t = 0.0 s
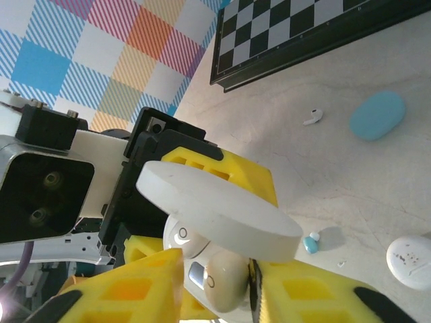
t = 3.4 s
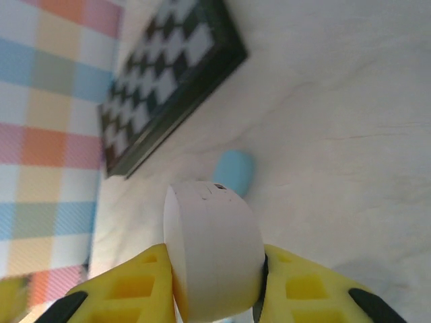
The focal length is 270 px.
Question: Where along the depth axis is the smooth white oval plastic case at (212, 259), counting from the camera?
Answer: 72 mm.

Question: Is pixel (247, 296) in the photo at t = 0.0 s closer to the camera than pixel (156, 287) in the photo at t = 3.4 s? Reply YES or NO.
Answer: NO.

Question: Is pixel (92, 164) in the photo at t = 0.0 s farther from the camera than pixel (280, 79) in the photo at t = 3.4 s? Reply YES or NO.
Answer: NO.

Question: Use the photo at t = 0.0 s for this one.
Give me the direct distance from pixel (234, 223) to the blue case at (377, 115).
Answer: 302 mm.

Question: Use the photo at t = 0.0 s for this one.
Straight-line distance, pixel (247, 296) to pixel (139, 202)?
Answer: 90 mm.

